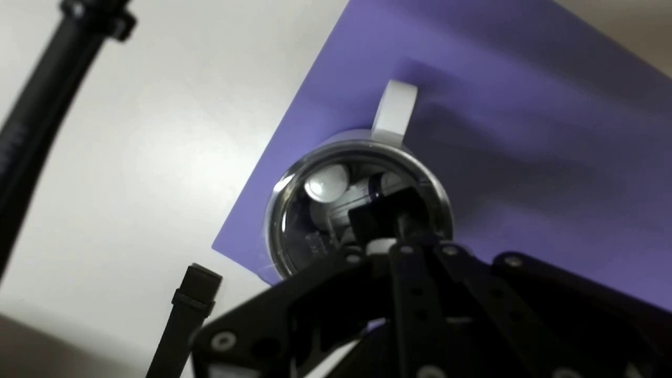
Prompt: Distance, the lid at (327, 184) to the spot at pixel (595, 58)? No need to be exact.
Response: 8 inches.

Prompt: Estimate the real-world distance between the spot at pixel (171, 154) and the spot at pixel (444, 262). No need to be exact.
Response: 9 inches.

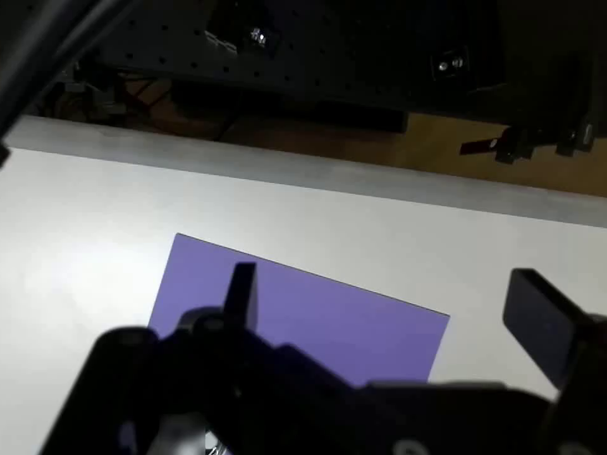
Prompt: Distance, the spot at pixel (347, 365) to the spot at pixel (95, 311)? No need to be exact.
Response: 11 inches.

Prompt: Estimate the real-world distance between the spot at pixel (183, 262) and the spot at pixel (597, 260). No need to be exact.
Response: 19 inches.

